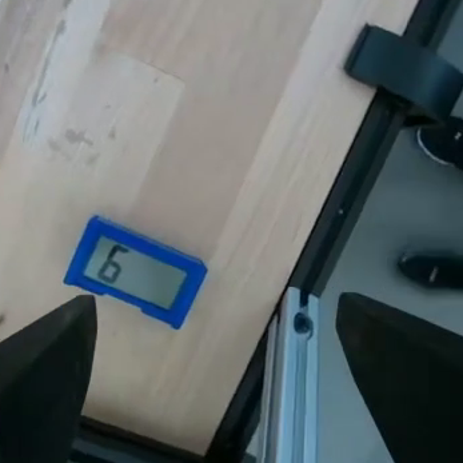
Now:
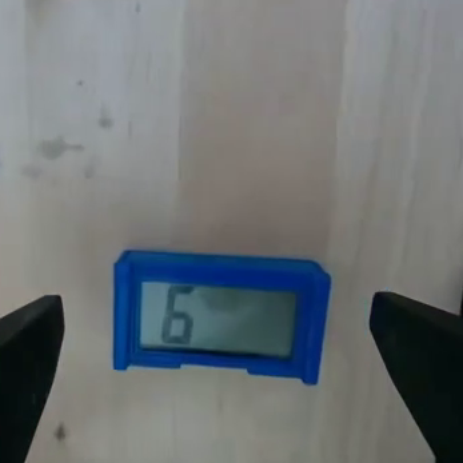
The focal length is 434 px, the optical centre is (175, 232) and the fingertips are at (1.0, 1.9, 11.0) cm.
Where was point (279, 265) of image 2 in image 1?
[182, 256]
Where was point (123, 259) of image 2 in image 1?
[93, 219]
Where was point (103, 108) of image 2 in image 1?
[114, 127]
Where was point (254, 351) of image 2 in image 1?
[149, 300]
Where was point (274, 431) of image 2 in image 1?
[142, 355]
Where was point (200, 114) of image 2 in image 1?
[168, 154]
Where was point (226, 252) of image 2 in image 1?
[154, 238]
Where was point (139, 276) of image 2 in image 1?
[100, 232]
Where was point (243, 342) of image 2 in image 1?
[145, 292]
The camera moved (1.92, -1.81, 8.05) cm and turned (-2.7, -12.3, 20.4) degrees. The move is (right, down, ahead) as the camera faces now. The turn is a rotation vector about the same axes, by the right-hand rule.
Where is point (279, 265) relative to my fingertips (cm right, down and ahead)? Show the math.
Match in image 1: (182, 256)
Lens distortion: small
Without the rotation = (182, 256) rotated by (2.7, 12.3, -20.4) degrees = (280, 215)
Shift in y = 215 - 265 = -50 px
Pixels from centre = 215 - 232 = -17 px
Depth = (focal length * move down - pixels from centre * move ahead) / shift = (434 * (-1.81) - (-17) * 8.05) / (-50) = (-785.54 - (-136.85)) / (-50) = -648.69 / (-50) = 13.0 cm
Right of the camera = (x - centre x) * depth / focal length = (279 - 175) * 13.0 / 434 = 3.1 cm
Down from the camera = (y - centre y) * depth / focal length = (265 - 232) * 13.0 / 434 = 1.0 cm
From the fingertips = (right, down, depth) - fingertips = (3.1, 1.0, 13.0) - (1.0, 1.9, 11.0) = (2.1, -0.9, 2.0) cm
Between the fingers? no
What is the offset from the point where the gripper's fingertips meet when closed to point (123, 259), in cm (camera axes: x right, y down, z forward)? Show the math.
Match in image 1: (93, 219)
Lens distortion: small
Without the rotation = (93, 219) rotated by (2.7, 12.3, -20.4) degrees = (182, 212)
Shift in x = 182 - 123 = 59 px
Pixels from centre = 182 - 175 = 7 px
Depth = (focal length * move right - pixels from centre * move ahead) / shift = (434 * 1.92 - 7 * 8.05) / 59 = (833.28 - 56.35) / 59 = 776.93 / 59 = 13.2 cm
Right of the camera = (x - centre x) * depth / focal length = (123 - 175) * 13.2 / 434 = -1.6 cm
Down from the camera = (y - centre y) * depth / focal length = (259 - 232) * 13.2 / 434 = 0.8 cm
From the fingertips = (right, down, depth) - fingertips = (-1.6, 0.8, 13.2) - (1.0, 1.9, 11.0) = (-2.6, -1.1, 2.2) cm
Between the fingers? no
